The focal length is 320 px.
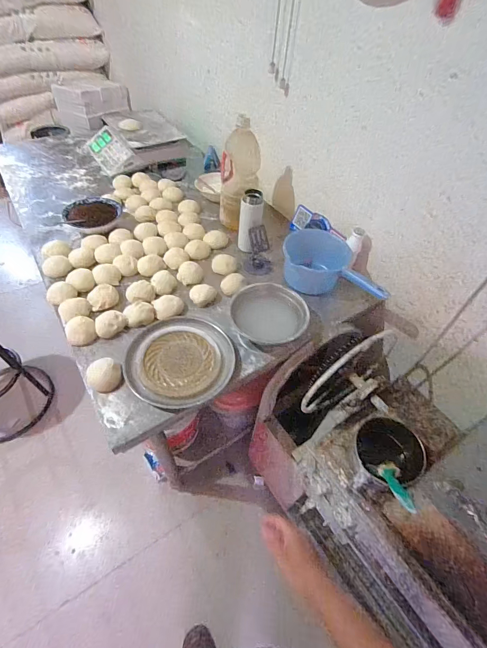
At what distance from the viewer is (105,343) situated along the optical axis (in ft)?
2.396

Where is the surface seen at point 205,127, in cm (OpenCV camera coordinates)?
(-17.0, -87.3, 140.5)

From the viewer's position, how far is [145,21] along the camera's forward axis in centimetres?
200.7

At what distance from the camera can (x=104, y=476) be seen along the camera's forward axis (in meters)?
1.258

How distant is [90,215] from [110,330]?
0.480 m

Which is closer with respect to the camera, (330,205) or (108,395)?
(108,395)

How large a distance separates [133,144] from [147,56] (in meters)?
1.432

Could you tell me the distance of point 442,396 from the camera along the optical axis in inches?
34.98

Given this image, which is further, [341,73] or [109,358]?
[341,73]

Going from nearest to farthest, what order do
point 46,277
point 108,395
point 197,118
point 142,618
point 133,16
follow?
point 108,395 → point 46,277 → point 142,618 → point 197,118 → point 133,16

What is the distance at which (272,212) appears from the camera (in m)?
1.157

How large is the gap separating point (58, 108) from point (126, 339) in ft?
6.328

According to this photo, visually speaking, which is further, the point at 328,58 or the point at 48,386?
the point at 48,386

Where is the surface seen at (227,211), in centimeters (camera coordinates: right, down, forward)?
(-5.4, -37.4, 105.1)

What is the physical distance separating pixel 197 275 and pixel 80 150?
0.993 meters

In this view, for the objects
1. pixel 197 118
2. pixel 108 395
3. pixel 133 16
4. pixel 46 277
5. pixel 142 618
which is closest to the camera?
pixel 108 395

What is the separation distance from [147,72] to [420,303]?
2.446 m

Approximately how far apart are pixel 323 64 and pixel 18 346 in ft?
7.789

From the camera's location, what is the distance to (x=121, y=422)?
631 millimetres

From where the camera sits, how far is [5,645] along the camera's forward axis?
963 mm

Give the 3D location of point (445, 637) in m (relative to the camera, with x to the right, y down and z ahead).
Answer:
(0.390, 0.605, 0.609)

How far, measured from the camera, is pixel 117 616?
3.374ft

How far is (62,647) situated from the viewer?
0.960m
